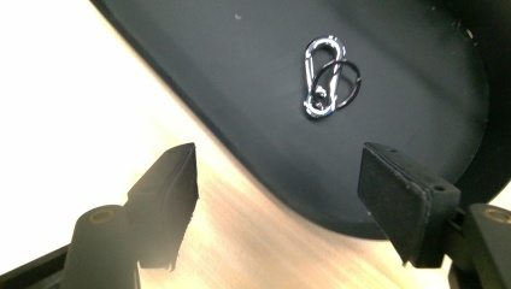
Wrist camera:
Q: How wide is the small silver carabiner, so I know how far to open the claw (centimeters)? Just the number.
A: 2.0
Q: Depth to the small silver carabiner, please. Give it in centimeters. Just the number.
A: 15.6
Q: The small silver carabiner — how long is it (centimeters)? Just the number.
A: 4.9
